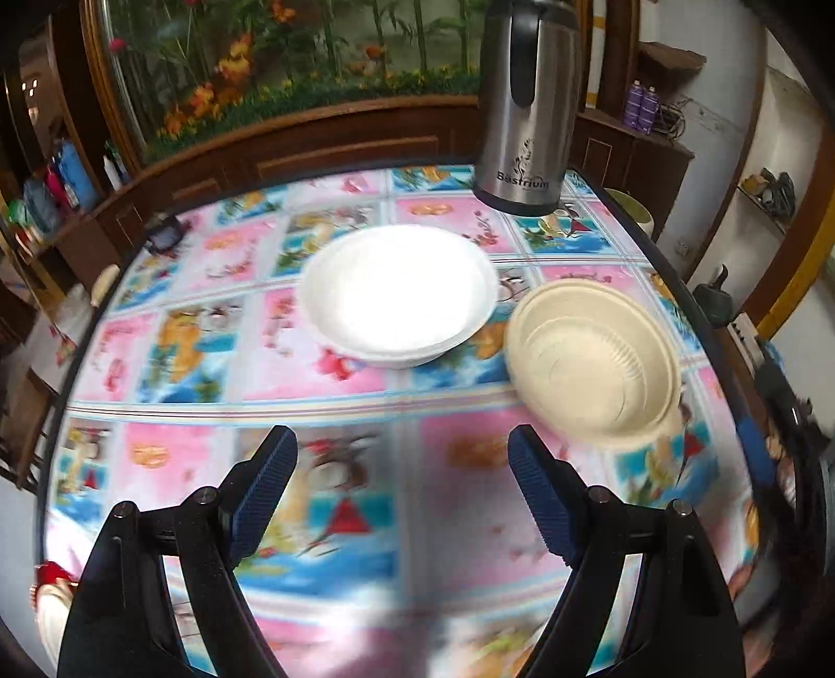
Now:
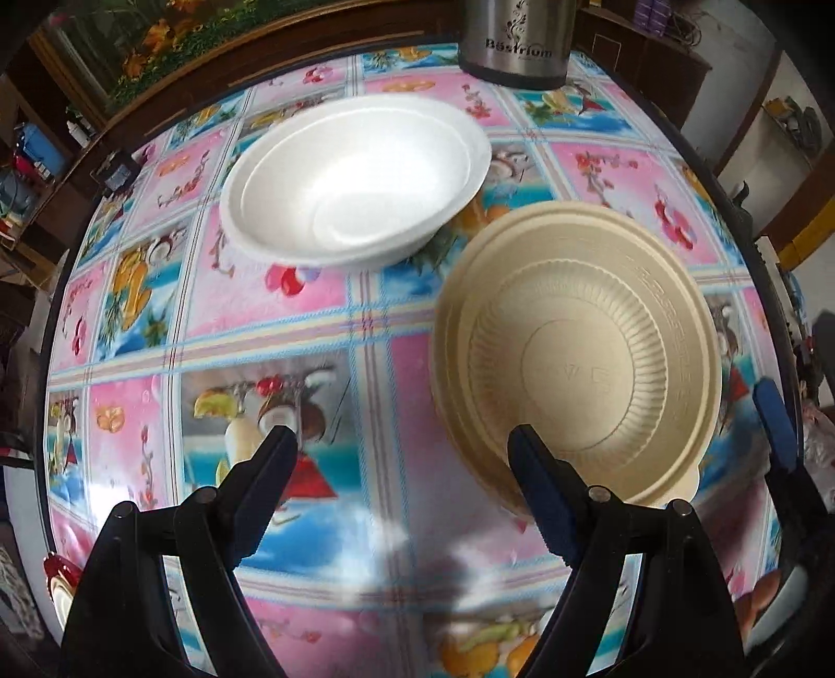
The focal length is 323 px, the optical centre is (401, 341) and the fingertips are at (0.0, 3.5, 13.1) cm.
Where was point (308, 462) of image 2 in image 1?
[350, 505]
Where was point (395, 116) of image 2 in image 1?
[428, 248]
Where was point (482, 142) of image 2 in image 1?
[492, 274]
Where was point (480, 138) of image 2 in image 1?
[490, 272]
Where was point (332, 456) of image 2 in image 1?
[371, 501]
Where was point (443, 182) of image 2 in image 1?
[463, 309]
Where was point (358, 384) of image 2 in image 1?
[394, 448]
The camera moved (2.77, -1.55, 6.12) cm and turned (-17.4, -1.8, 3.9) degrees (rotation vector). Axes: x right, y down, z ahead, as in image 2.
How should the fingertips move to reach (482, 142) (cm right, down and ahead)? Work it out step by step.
Match in image 1: (492, 274)
Lens distortion: too large to triangulate
Estimated depth ≈ 14.0 cm
Right of the camera ≈ 4.2 cm
Down from the camera ≈ -10.3 cm
Offset = (right, down, depth) - fingertips = (4.2, -10.3, 14.0) - (0.0, 3.5, 13.1) = (4.2, -13.8, 0.9) cm
Would closing now pinch that exact spot? no
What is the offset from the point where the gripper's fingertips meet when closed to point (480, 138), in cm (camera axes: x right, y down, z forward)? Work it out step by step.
Match in image 1: (490, 272)
Lens distortion: too large to triangulate
Estimated depth ≈ 14.2 cm
Right of the camera ≈ 4.2 cm
Down from the camera ≈ -10.7 cm
Offset = (right, down, depth) - fingertips = (4.2, -10.7, 14.2) - (0.0, 3.5, 13.1) = (4.2, -14.2, 1.1) cm
Would closing now pinch that exact spot? no
